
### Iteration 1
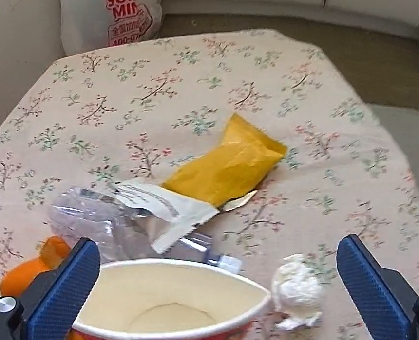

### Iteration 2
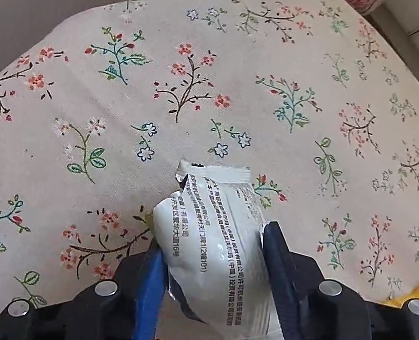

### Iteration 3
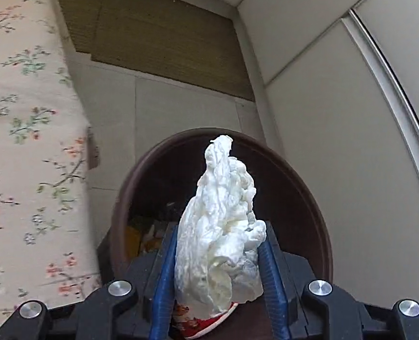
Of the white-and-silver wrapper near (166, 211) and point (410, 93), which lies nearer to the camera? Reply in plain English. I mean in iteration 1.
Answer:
The white-and-silver wrapper near (166, 211) is nearer.

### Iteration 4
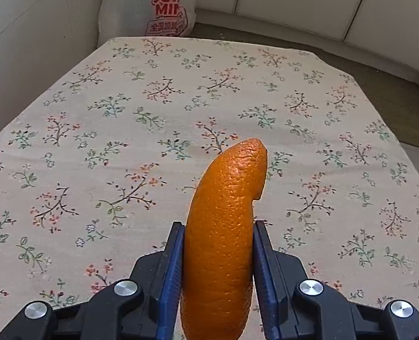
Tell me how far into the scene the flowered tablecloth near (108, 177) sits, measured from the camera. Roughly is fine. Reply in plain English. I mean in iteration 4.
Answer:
It's 31 cm away.
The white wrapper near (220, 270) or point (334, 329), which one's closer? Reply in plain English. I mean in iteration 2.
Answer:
I'd say point (334, 329).
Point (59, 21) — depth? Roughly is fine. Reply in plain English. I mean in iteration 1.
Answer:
70 cm or so.
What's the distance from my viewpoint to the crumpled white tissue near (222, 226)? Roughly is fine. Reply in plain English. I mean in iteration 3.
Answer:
The crumpled white tissue near (222, 226) sits about 10 cm away.
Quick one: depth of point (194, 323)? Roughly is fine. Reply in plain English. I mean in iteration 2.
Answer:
That's 11 cm.
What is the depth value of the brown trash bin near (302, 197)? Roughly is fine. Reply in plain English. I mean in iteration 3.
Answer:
Maybe 36 cm.
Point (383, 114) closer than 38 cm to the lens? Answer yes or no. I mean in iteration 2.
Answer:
yes
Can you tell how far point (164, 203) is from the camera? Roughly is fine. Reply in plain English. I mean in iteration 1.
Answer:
Estimated at 25 cm.
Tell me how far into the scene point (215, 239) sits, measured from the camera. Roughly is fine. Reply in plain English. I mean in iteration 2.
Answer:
Point (215, 239) sits about 11 cm away.
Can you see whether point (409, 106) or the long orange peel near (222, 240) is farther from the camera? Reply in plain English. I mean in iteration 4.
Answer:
That would be point (409, 106).
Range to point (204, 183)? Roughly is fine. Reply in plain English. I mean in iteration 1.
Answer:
Estimated at 29 cm.
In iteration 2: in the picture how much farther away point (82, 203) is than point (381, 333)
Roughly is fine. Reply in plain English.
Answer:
Around 9 cm, I think.
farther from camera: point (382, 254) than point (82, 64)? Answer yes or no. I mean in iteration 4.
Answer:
no
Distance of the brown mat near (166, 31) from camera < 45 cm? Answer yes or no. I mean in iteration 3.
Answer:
no
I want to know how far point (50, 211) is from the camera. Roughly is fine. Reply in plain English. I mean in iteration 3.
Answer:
Estimated at 23 cm.
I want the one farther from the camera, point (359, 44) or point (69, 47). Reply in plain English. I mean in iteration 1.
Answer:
Point (359, 44), I'd say.
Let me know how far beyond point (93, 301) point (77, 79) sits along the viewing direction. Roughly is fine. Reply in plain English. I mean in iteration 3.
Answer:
Around 51 cm deeper.
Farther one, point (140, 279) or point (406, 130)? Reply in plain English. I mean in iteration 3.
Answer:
Point (406, 130) lies farther out.
